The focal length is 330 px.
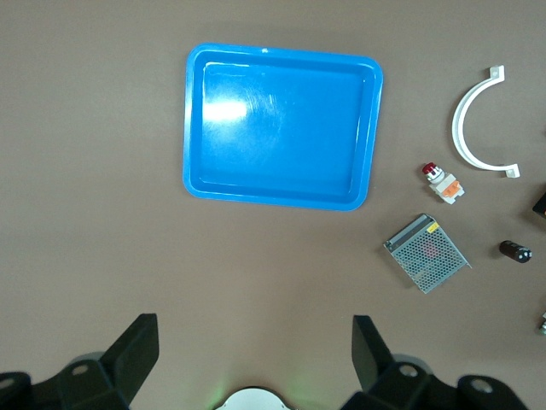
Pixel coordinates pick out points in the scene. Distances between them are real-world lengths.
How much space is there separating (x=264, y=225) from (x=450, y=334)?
1.479 feet

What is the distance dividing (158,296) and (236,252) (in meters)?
0.192

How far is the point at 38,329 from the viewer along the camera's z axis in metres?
0.700

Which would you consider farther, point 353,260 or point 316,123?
point 353,260

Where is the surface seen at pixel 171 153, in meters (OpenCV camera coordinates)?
(-0.193, -0.103, 0.614)

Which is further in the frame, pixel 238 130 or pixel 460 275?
pixel 460 275

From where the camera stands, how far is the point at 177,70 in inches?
22.93

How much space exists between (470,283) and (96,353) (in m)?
0.788

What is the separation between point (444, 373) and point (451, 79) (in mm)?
599

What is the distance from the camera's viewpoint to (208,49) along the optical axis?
0.550 m

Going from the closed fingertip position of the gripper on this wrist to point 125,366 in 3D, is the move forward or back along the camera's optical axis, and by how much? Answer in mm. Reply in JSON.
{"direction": "back", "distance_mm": 45}

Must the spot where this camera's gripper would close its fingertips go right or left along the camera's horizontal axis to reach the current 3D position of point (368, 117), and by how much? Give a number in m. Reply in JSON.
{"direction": "right", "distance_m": 0.171}

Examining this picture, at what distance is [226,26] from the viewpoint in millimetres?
566

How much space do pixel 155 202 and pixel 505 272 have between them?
0.702 meters

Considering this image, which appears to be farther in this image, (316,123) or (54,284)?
(54,284)

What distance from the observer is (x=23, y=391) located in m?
0.097

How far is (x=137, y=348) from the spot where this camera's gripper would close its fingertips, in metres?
0.057

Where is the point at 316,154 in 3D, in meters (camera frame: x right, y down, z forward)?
(0.074, -0.100, 0.609)

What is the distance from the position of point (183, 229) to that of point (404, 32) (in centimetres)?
53.3

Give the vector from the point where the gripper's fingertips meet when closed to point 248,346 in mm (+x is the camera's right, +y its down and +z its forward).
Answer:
(-47, 230, 535)

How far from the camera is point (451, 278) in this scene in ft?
2.156

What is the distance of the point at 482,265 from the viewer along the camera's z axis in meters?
0.650

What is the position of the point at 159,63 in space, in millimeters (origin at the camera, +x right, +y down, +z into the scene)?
(-206, -256, 580)

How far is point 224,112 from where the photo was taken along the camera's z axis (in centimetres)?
59.5

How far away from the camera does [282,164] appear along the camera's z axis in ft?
2.013
